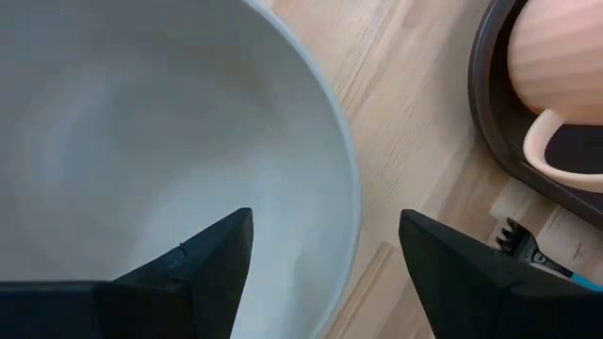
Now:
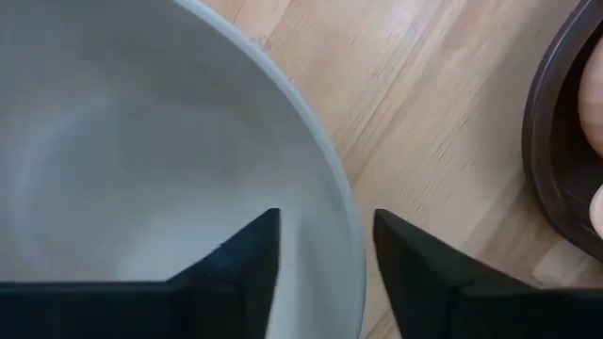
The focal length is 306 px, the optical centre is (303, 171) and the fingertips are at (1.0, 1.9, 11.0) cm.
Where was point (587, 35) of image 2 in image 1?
[506, 13]
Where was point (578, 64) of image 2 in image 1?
[504, 36]
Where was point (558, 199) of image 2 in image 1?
[503, 146]
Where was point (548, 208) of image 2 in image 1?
[498, 155]
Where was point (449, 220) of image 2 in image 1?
[420, 170]
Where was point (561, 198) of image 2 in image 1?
[505, 145]
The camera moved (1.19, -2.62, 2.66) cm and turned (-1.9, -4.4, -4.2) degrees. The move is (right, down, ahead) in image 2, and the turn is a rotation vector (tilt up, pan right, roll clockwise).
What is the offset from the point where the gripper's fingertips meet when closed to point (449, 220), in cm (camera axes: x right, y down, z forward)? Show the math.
Same point in image 1: (420, 170)
Lens distortion: small
With the camera's turn undone = (420, 170) rotated by (1.9, 4.4, 4.2) degrees = (448, 169)
Shift in y = 169 − 220 = -51 px
Pixels from centre = 169 − 171 = -2 px
Depth = (focal length × move down − pixels from centre × move ahead) ÷ shift = (306 × (-2.62) − (-2) × 2.66) ÷ (-51) = (-801.72 − (-5.32)) ÷ (-51) = -796.4 ÷ (-51) = 15.6 cm
Right of the camera = (x − centre x) × depth ÷ focal length = (449 − 303) × 15.6 ÷ 306 = 7.4 cm
Down from the camera = (y − centre y) × depth ÷ focal length = (220 − 171) × 15.6 ÷ 306 = 2.5 cm
Offset = (right, down, depth) − fingertips = (7.4, 2.5, 15.6) − (1.0, 1.9, 11.0) = (6.4, 0.6, 4.6) cm
If I closed now, would that point be between the fingertips? no
